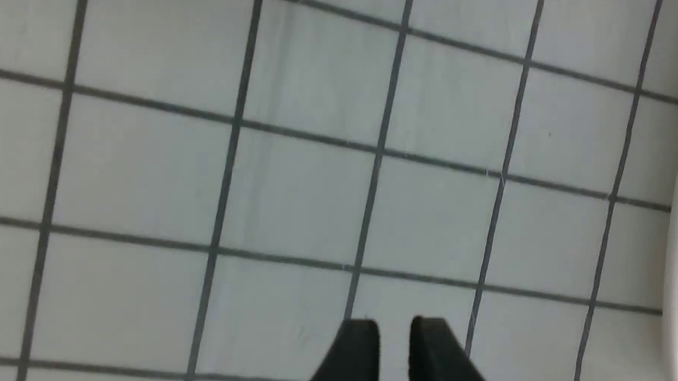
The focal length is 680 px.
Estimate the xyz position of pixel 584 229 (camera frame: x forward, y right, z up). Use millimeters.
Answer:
(257, 94, -15)

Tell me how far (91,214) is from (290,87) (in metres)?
0.073

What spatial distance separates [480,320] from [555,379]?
41mm

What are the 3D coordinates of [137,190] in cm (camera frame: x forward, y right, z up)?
(21.3, -6.2, 0.0)

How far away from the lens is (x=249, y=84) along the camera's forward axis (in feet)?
0.723

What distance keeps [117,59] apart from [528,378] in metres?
0.183

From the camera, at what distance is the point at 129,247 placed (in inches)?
8.43

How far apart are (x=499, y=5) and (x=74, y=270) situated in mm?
166

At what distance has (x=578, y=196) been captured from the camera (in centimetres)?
25.5

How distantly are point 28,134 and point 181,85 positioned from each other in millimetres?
46

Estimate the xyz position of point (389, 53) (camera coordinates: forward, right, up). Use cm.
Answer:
(23.1, 1.7, 4.7)

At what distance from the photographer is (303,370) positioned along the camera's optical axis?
23.3 centimetres

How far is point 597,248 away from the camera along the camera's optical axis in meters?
0.260

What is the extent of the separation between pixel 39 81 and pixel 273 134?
70mm

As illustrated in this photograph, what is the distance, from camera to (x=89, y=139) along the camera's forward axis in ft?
0.685

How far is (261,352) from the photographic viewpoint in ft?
0.748

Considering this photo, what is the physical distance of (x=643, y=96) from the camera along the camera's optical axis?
0.257m

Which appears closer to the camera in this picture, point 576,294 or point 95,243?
point 95,243

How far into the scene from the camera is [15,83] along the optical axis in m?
0.202

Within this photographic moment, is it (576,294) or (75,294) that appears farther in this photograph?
(576,294)
